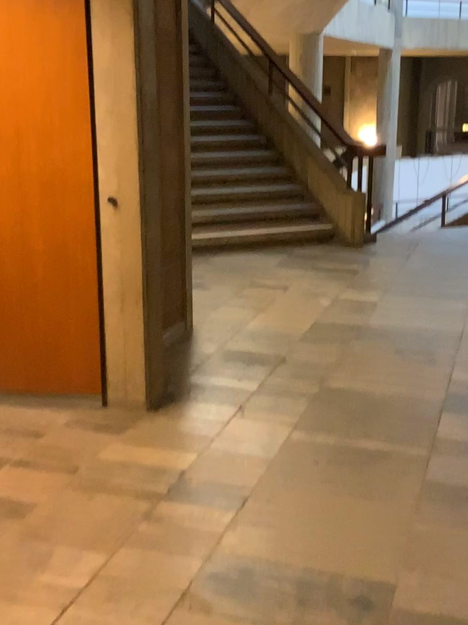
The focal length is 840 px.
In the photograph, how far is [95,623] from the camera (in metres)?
2.46

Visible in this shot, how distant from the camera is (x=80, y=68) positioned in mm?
3567

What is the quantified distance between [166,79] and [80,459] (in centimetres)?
169

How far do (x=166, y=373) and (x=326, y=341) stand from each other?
128cm

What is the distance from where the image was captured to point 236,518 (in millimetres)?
3037

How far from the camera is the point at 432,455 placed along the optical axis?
3521 mm

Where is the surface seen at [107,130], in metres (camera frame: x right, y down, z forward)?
(-0.55, -0.79, 3.62)

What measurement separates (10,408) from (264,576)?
5.90 ft

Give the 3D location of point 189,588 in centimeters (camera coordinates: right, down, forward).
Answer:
(-13, 85, 262)

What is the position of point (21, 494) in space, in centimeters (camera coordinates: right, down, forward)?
(-80, 68, 323)

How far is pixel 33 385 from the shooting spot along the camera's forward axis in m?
4.00

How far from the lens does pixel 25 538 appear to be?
2.93m

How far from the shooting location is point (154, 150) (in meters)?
3.73

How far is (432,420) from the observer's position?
12.7 feet

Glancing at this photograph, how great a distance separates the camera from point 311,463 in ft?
11.4
